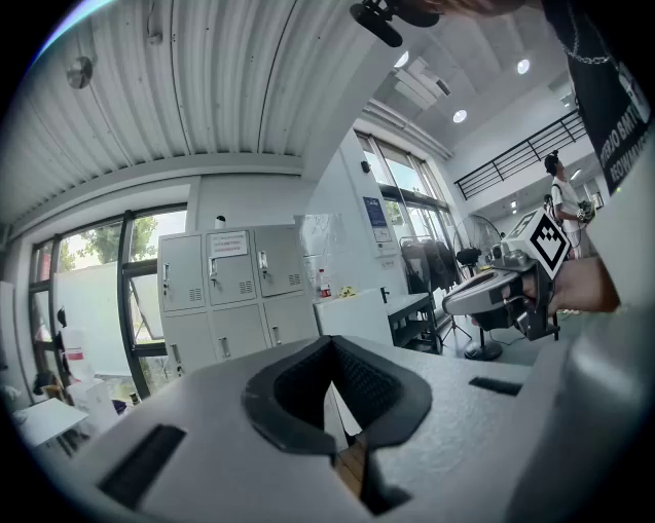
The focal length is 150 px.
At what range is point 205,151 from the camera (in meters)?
1.184

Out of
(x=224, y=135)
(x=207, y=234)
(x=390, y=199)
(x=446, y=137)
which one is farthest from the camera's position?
(x=446, y=137)

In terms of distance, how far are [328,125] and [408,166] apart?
370.6cm

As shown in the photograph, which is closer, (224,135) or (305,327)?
(305,327)

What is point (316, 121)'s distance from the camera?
119.6 centimetres

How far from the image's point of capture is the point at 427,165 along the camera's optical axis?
4296mm

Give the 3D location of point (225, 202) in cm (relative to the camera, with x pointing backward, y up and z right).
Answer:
(-130.8, 57.2, -99.5)

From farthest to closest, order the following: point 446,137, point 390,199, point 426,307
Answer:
point 446,137, point 390,199, point 426,307

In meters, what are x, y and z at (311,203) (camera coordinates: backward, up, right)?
(-1.677, 0.648, -0.185)

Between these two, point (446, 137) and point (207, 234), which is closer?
point (207, 234)

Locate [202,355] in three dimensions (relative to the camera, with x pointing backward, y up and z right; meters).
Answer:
(-0.630, -0.507, -0.679)

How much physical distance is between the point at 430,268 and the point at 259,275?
2.007m

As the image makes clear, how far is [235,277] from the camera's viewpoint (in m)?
0.823

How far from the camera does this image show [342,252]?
1.240m

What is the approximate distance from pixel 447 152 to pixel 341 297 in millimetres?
6799

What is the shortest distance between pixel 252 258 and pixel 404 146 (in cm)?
532.3

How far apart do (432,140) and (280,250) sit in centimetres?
596.9

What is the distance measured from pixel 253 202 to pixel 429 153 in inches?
232.93

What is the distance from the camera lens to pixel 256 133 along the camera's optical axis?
4.000 ft

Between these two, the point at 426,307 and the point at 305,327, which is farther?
the point at 426,307

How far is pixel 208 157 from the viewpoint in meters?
1.192

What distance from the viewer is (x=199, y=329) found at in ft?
2.177

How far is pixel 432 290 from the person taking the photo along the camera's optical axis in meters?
1.846
